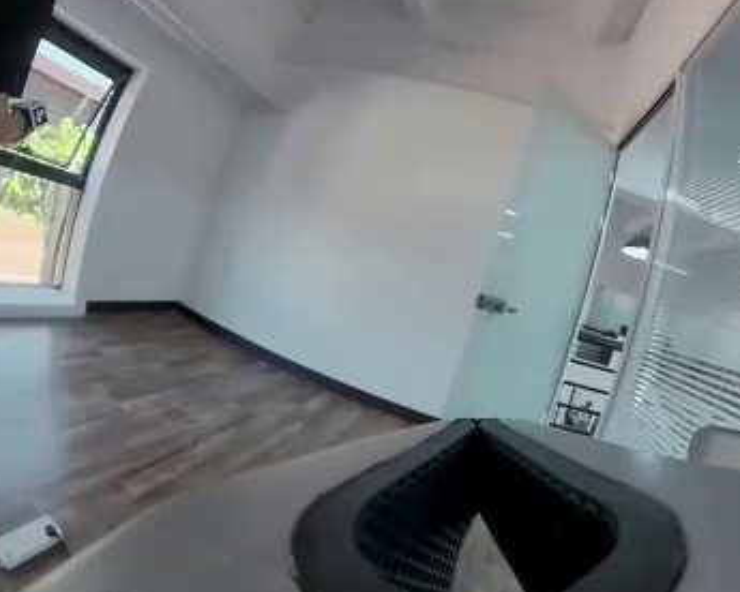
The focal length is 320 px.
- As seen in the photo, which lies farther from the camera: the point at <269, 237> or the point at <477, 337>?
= point at <269, 237>
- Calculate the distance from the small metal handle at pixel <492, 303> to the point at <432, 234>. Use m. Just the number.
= 0.86
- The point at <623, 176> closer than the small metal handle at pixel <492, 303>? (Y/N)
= N
